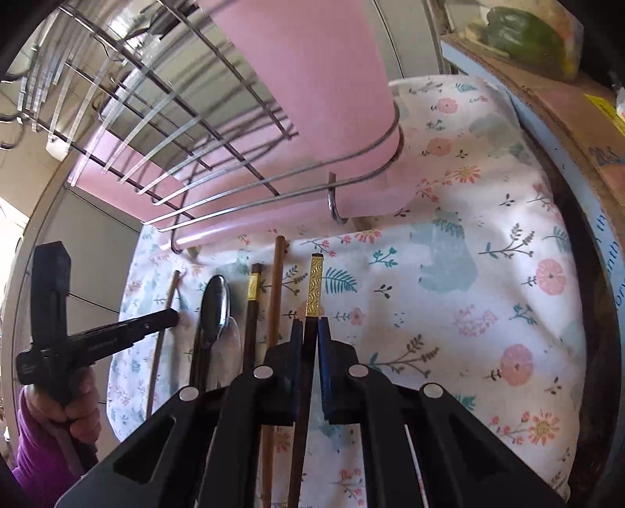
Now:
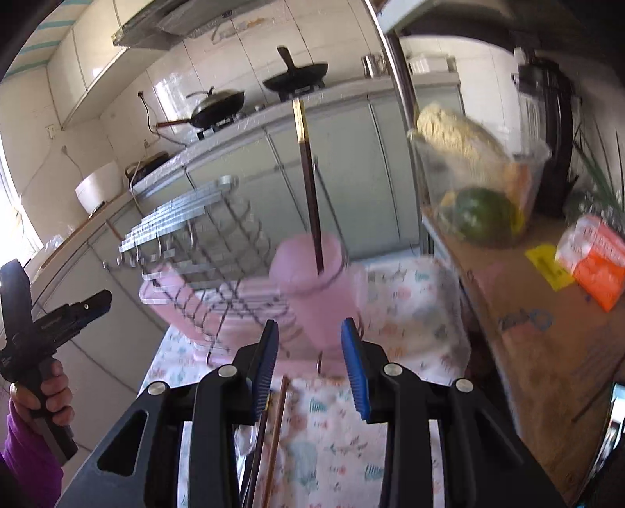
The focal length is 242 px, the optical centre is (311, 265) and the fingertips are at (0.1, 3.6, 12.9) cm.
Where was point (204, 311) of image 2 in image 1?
[158, 173]
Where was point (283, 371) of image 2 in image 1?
[275, 227]
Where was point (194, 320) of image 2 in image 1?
[142, 187]
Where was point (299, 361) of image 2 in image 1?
[299, 203]
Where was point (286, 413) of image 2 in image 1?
[288, 303]
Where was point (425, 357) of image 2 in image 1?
[509, 184]
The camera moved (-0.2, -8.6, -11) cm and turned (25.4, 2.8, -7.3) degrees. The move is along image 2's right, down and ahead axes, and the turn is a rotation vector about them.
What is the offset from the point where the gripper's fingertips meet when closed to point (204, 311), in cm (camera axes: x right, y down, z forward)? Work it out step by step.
Match in image 1: (158, 173)
Lens distortion: too large to triangulate
Depth by eye: about 31.6 cm
Right of the camera: about -15.1 cm
Down from the camera: about 6.6 cm
Offset = (right, down, depth) - fingertips = (-15.1, 6.6, 31.6) - (0.1, 3.6, 12.9) = (-15.2, 3.0, 18.7) cm
Would closing now pinch that exact spot? no
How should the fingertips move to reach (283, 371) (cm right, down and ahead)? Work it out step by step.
Match in image 1: (275, 227)
Lens distortion: too large to triangulate
Depth by eye: about 27.7 cm
Right of the camera: about -3.4 cm
Down from the camera: about 13.1 cm
Offset = (right, down, depth) - fingertips = (-3.4, 13.1, 27.7) - (0.1, 3.6, 12.9) = (-3.5, 9.5, 14.8) cm
Would closing now pinch that exact spot? no
